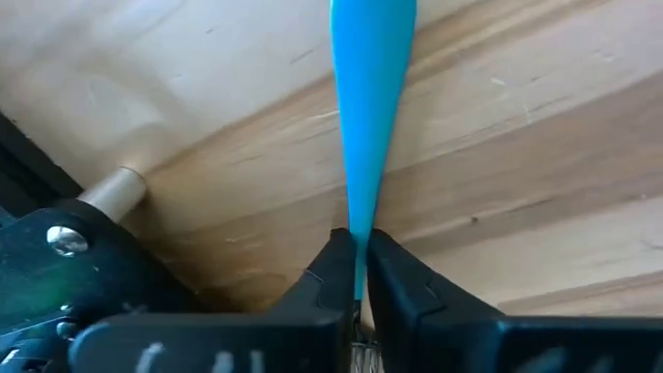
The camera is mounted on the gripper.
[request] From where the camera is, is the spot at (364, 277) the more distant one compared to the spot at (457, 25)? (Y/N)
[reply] Y.
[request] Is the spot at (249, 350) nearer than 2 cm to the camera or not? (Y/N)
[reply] N.
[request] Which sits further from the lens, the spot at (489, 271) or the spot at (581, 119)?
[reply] The spot at (489, 271).
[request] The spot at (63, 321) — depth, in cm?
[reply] 9.9 cm.
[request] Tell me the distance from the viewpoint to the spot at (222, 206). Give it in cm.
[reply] 10.0 cm.
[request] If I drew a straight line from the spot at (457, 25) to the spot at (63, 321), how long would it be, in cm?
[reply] 13.2 cm.
